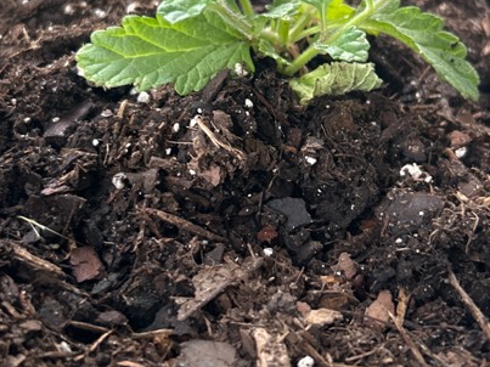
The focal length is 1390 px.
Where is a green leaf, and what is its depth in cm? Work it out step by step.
Pixel: (163, 52)
Edge pixels: (77, 60), (248, 46)
Size in the image = √((248 − 77)² + (60 − 46)²) = 172 px
True size ≈ 5.2 cm
Distance from the camera = focal length × true size / size in the image = 1390 × 5.2 / 172 = 42.0 cm
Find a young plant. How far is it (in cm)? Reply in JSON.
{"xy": [292, 11], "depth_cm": 41.9}
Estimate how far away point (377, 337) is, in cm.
38.6
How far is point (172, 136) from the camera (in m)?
0.428
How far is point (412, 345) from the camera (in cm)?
38.3
